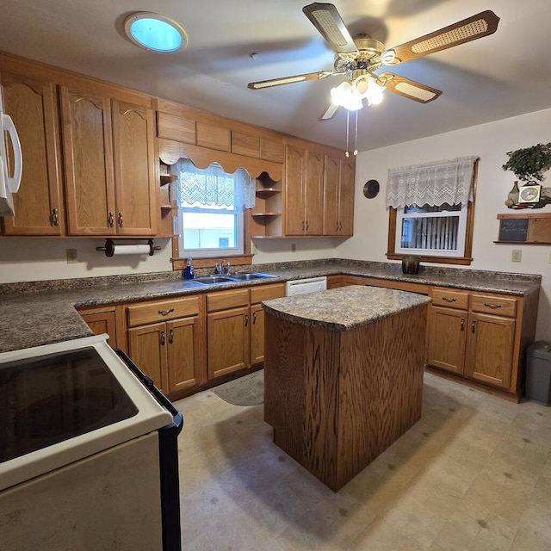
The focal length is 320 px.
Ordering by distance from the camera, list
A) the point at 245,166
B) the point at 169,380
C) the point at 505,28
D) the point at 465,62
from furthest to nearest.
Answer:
the point at 245,166 > the point at 169,380 > the point at 465,62 > the point at 505,28

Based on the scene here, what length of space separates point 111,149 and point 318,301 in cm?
183

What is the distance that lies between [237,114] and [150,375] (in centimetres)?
233

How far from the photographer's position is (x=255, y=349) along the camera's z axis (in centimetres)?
301

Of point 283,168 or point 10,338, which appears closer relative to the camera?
point 10,338

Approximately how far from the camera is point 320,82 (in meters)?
2.18

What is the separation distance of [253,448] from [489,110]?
330 cm

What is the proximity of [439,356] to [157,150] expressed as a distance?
309cm

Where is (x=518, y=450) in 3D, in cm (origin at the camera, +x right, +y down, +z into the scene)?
(152, 110, 199)

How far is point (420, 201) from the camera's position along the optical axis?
3.59m

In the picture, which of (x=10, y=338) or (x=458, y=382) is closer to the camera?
(x=10, y=338)

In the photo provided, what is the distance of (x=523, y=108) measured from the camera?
8.90ft

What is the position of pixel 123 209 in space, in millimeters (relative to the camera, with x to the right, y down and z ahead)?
(-1144, -496, 2398)

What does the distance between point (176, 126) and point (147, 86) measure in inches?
14.1

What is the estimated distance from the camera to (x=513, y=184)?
9.73 feet

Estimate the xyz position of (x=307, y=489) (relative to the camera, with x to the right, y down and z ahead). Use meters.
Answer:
(0.17, 1.14, 1.70)

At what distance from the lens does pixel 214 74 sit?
213 centimetres

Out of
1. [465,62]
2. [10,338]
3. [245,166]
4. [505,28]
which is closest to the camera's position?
[10,338]

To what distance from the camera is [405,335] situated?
1977 mm

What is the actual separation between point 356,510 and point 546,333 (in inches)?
98.1

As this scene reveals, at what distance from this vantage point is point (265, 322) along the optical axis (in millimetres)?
1941

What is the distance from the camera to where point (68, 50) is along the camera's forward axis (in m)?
1.85

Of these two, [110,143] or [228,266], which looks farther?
[228,266]
